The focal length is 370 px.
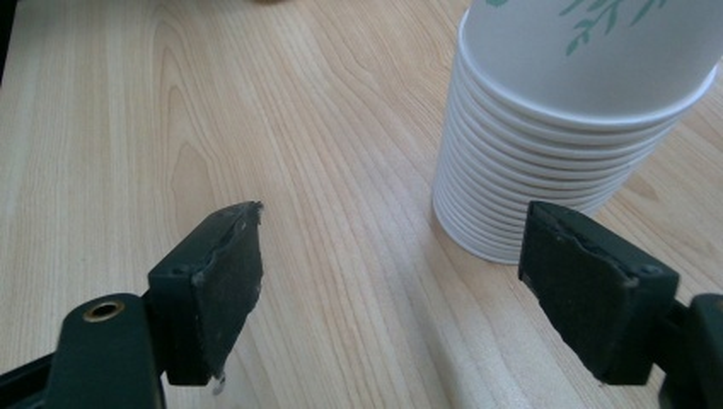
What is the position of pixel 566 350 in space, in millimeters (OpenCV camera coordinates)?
(86, 61, 154)

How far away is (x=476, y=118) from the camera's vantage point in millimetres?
117

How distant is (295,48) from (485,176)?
199 mm

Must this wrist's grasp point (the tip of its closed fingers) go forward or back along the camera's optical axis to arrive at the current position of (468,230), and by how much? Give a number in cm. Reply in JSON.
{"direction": "forward", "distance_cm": 5.5}

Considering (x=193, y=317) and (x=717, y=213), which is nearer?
(x=193, y=317)

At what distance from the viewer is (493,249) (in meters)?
0.168

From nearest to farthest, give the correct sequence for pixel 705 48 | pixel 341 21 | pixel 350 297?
pixel 705 48 → pixel 350 297 → pixel 341 21

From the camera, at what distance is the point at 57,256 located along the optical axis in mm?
198

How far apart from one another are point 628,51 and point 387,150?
0.141 m

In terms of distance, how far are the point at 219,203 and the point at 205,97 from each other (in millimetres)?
91

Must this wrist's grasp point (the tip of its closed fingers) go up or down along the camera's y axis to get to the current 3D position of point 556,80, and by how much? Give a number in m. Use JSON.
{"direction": "up", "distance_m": 0.038}

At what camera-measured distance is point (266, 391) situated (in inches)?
6.09

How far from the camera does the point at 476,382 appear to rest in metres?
0.150

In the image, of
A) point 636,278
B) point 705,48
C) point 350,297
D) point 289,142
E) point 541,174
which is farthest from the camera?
point 289,142

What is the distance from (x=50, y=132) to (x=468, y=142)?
27.5 centimetres

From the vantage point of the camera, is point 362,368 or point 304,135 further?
point 304,135

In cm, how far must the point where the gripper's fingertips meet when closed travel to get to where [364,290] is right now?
7.1

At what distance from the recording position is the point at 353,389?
15.3cm

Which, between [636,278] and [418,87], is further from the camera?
[418,87]

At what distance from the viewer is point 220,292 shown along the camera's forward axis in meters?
0.073

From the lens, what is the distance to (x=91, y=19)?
317mm

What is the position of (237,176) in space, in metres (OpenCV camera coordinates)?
(-0.072, -0.016, 0.216)

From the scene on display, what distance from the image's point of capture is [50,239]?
0.204 meters

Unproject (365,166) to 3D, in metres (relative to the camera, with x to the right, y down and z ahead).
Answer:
(0.003, -0.022, 0.212)

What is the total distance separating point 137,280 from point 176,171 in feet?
0.224

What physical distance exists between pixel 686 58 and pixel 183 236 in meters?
0.210

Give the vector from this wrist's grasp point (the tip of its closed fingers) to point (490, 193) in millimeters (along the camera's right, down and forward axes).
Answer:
(39, -10, 25)
